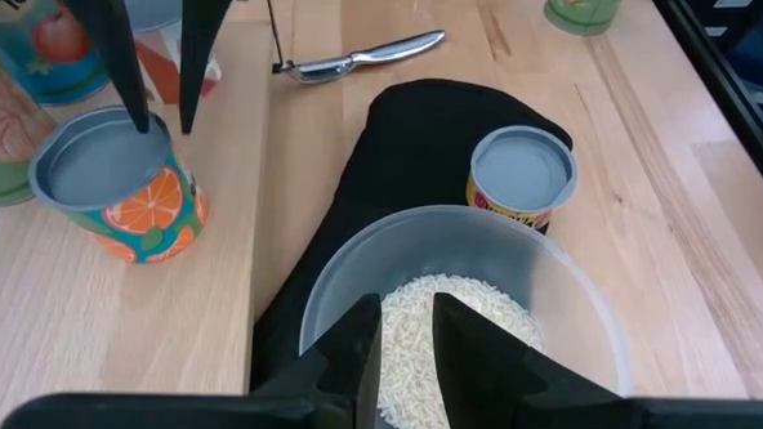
the blue-topped can located at x=28, y=31 side relative to gripper (left/right) ... left
TCP lateral offset to the similar can located at x=3, y=126 (centimetres) ... left 21
finger-to-orange-and-teal printed tin can located at x=111, y=178 gap (centimetres) ... 17
Own-frame vertical fingertip shift toward the similar can located at x=3, y=126 ... up
EE-frame delta to the grey lid located at x=523, y=165 (centimetres) ... right 9; up 1; forward 17
